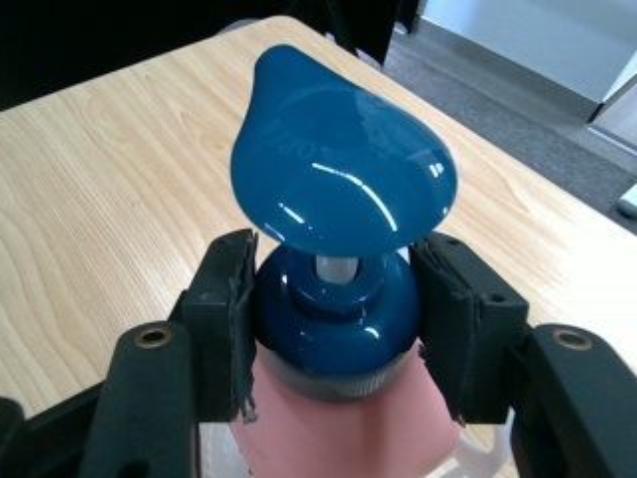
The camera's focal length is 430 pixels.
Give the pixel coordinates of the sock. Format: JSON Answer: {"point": null}
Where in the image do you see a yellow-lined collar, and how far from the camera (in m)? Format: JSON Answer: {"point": null, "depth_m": null}
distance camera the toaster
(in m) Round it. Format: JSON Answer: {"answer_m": null}
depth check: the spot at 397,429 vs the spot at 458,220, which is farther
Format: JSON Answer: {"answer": "spot at 458,220"}
